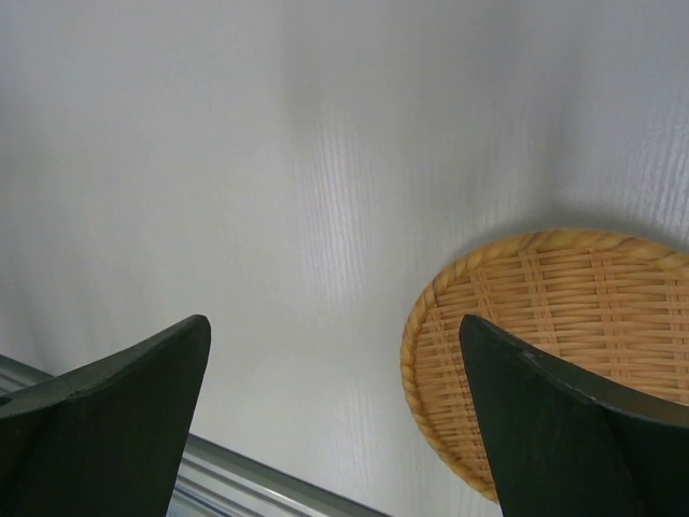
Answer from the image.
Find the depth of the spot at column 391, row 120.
23.2 centimeters

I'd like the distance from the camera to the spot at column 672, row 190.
18.4 centimeters

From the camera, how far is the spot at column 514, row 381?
10.4 centimeters

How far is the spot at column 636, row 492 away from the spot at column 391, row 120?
20.5 centimeters

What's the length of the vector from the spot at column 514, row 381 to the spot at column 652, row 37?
16.2 centimeters

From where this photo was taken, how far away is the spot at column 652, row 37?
17.1 centimeters

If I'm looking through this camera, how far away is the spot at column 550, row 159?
20.2 centimeters

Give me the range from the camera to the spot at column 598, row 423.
7.1 centimeters

